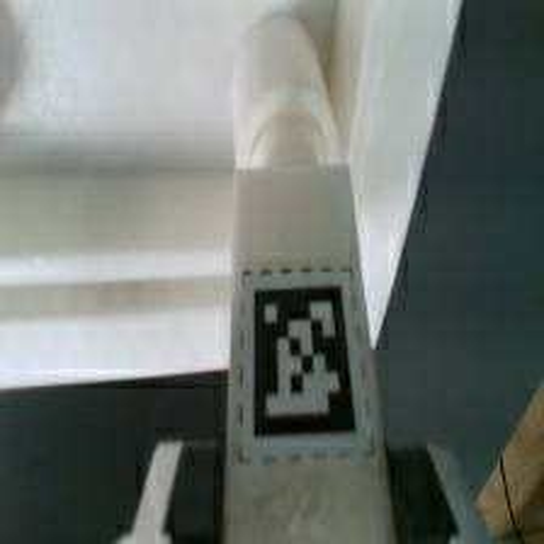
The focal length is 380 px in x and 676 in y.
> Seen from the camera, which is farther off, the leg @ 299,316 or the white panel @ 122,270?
The white panel
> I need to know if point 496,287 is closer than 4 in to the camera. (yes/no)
No
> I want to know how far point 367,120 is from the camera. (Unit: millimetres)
118 mm
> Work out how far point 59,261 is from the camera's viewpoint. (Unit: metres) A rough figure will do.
0.13 m
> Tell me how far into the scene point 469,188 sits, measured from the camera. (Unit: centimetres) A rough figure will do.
17 cm
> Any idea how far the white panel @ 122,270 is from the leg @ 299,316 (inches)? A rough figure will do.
3 in
